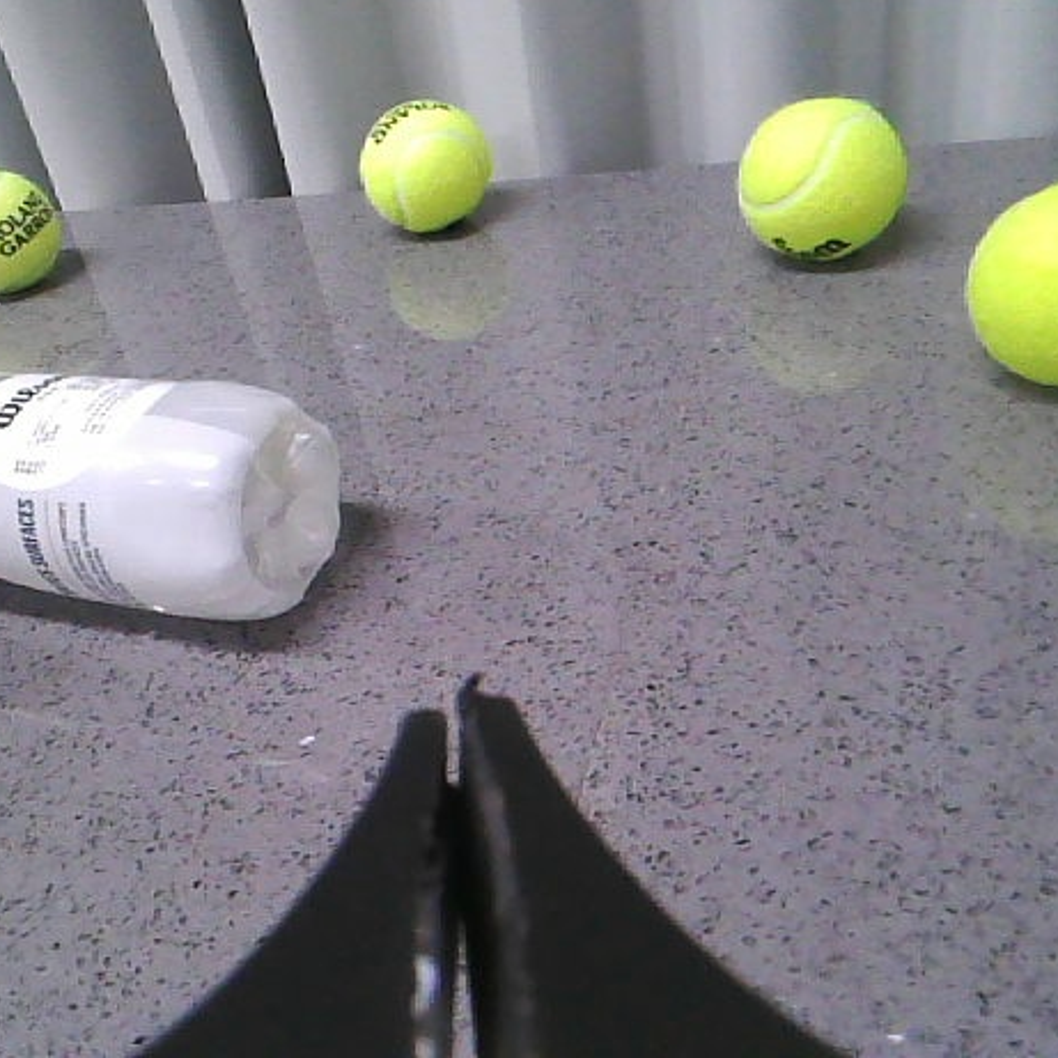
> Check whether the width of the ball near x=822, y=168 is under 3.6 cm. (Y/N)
N
